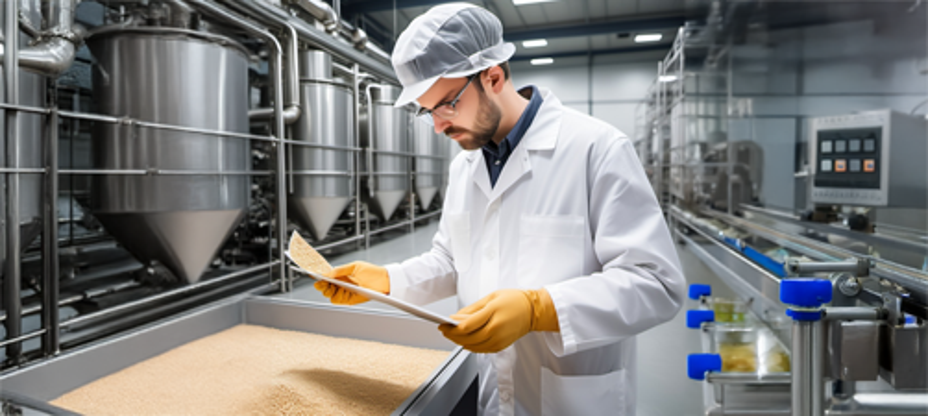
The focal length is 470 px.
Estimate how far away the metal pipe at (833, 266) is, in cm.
75.8
